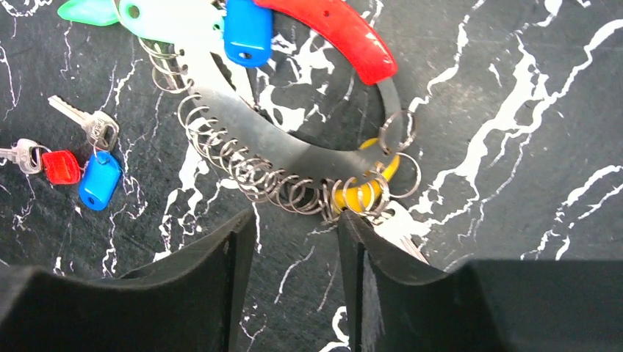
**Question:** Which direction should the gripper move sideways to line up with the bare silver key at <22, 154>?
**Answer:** Left

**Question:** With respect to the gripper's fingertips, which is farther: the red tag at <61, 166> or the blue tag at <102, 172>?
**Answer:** The red tag

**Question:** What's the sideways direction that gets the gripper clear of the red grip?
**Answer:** Left

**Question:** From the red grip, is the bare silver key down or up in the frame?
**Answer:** Down

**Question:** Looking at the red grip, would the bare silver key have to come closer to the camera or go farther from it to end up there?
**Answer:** Closer

